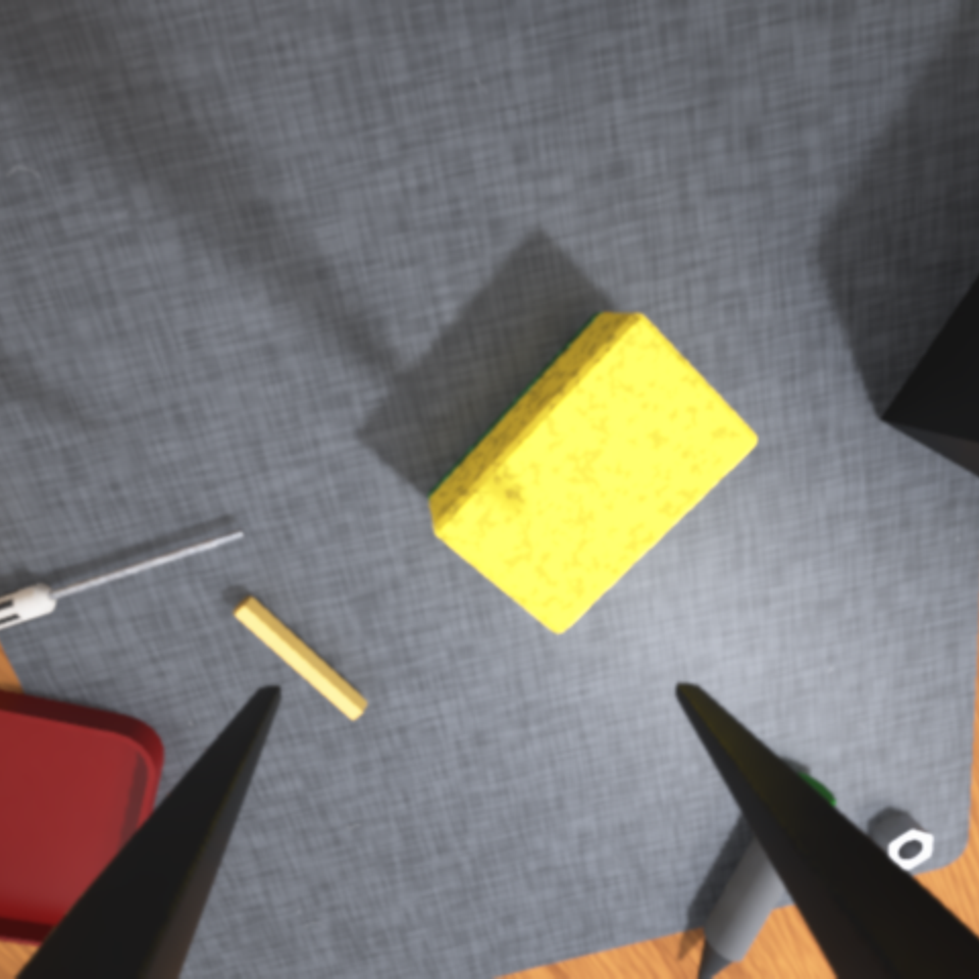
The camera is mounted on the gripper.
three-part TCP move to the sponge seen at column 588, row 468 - 3.5 cm to the right / 4.5 cm up / 4.7 cm forward
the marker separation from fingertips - 21.8 cm
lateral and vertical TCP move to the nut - 19.7 cm to the right / 13.6 cm down
